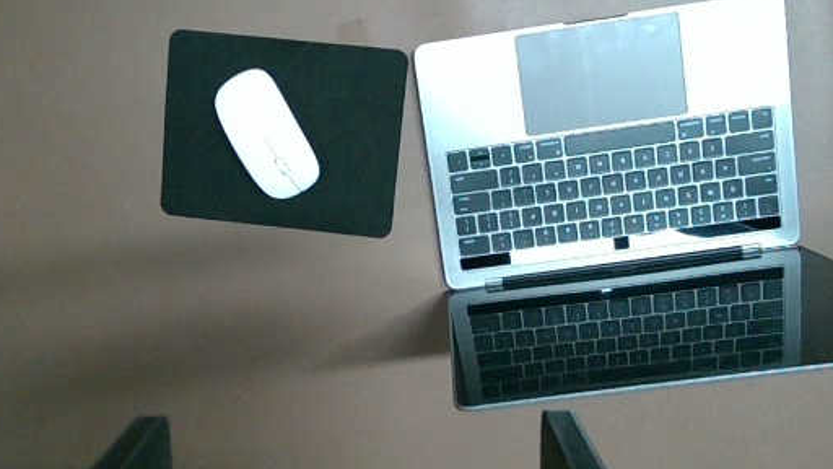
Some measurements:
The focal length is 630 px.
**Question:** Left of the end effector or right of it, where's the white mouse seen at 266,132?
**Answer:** I'd say left.

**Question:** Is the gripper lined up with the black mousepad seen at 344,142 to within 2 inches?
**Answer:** No

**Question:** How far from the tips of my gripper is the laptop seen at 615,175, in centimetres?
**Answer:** Something like 41.9 centimetres.

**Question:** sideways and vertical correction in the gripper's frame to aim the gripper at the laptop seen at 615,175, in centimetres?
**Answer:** To line the gripper up with the laptop seen at 615,175 in its own frame, it should move 19.2 centimetres to the right and 4.2 centimetres up.

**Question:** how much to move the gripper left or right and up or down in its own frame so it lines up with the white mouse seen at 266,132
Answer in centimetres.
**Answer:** Aligning the claw with the white mouse seen at 266,132 in the gripper frame takes 10.0 centimetres to the left and 7.7 centimetres up.

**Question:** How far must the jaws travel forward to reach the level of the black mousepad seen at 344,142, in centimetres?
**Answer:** Looks like 38.5 centimetres.

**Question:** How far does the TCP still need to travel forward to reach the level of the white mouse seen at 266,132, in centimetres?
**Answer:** Looks like 36.4 centimetres.

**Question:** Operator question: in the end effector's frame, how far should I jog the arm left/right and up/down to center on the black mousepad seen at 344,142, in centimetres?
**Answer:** The gripper should go 3.7 centimetres to the left and 6.9 centimetres up.

